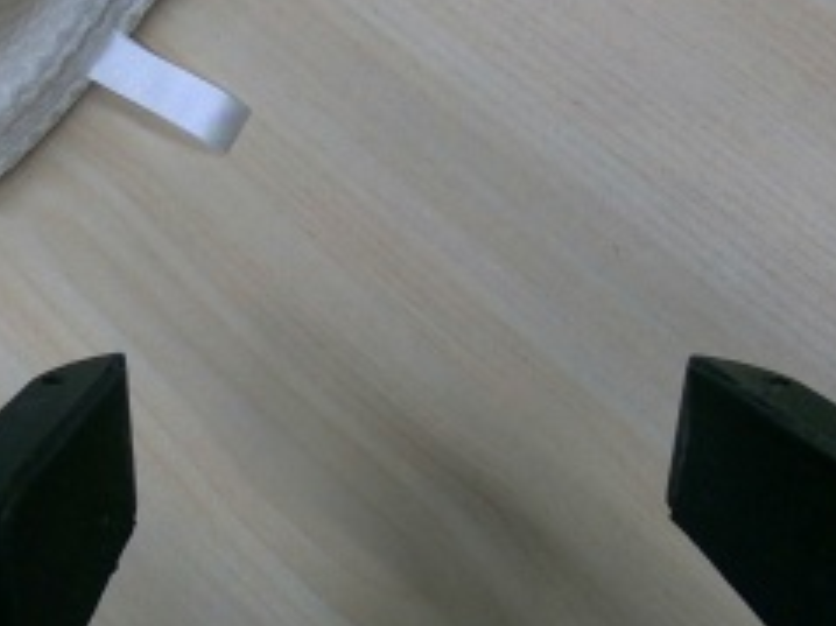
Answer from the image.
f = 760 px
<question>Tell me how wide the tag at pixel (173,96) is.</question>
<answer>Roughly 1.1cm.</answer>
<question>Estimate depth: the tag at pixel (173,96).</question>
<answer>Estimated at 15.1cm.</answer>
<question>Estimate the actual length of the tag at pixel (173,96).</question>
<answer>About 3.2cm, I think.</answer>
